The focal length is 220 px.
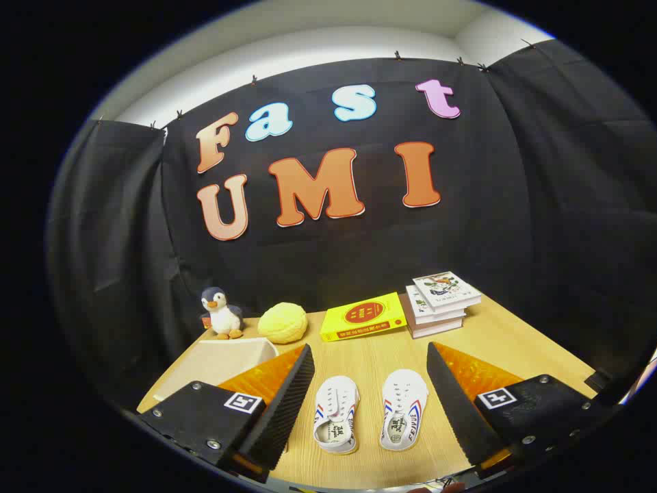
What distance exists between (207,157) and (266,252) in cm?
63.3

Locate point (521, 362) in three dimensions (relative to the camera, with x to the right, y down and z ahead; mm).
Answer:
(372, 270, 262)

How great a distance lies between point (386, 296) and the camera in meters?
0.68

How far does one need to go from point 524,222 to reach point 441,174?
47.3cm

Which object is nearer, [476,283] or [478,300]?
[478,300]

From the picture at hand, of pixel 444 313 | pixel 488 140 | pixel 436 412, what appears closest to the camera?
pixel 436 412

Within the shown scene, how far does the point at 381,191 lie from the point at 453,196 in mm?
296

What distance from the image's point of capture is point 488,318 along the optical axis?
1.513ft

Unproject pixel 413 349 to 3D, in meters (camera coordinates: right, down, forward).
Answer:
(0.195, 0.285, 0.457)

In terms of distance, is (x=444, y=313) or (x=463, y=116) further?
(x=463, y=116)

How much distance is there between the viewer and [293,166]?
0.85 metres

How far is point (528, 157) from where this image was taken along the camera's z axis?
63.5 cm

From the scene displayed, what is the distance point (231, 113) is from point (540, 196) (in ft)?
5.03

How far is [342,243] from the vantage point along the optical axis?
885 millimetres

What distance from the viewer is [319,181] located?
0.85 metres

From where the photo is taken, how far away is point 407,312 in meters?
0.59

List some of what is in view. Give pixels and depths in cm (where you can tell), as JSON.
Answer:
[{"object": "pale beige box", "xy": [224, 359]}, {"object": "wooden table", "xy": [504, 339], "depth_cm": 35.7}, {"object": "penguin plush", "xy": [222, 313], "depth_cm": 71.9}, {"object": "yellow book", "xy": [363, 316], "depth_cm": 61.0}]

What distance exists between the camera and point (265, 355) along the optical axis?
36.3 centimetres
